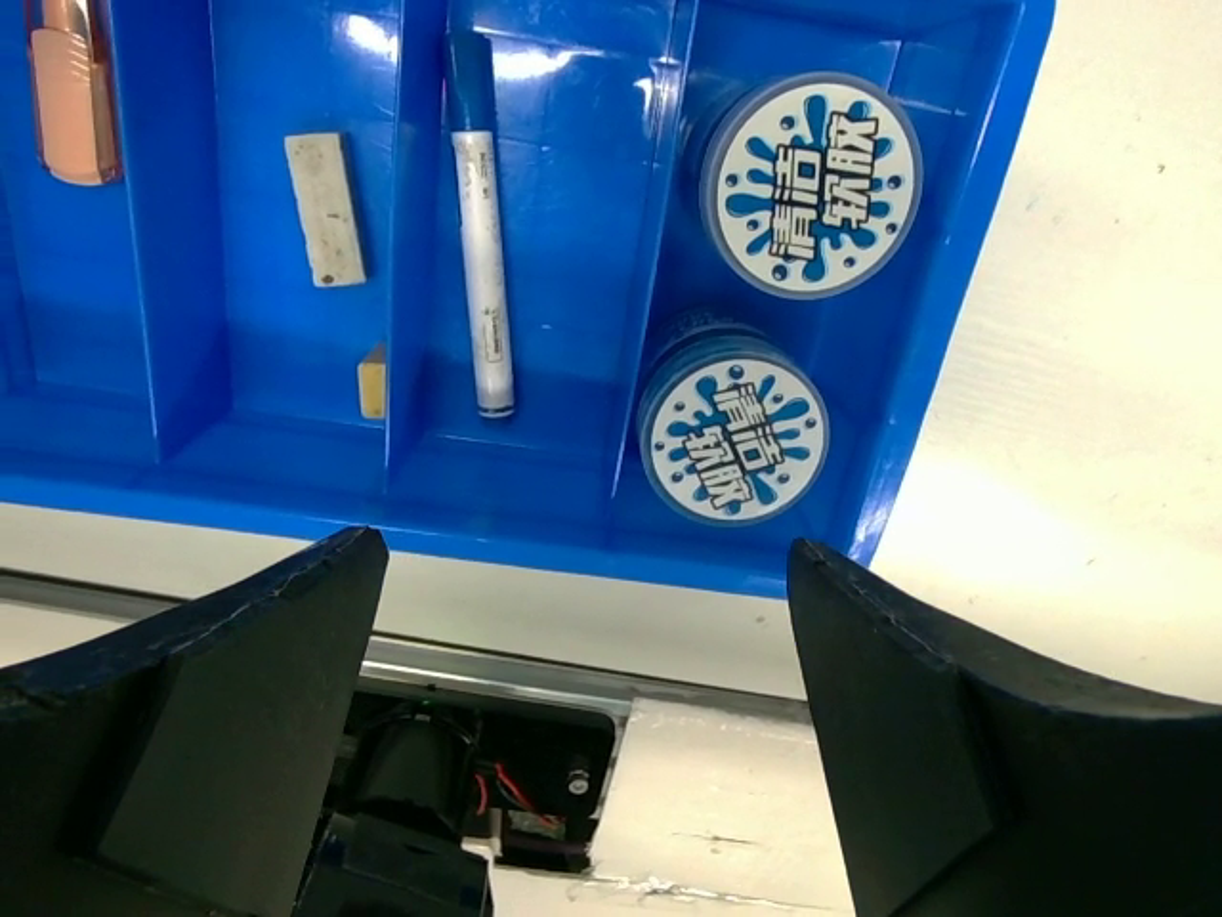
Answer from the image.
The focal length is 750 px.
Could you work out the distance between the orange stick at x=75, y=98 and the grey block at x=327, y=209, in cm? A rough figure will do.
9 cm
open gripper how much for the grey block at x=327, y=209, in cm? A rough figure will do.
2 cm
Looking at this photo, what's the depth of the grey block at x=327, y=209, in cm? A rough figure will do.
27 cm
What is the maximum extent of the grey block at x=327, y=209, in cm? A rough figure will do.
5 cm
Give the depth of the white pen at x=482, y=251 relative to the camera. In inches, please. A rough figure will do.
11 in
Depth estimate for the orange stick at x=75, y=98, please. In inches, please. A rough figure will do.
10 in
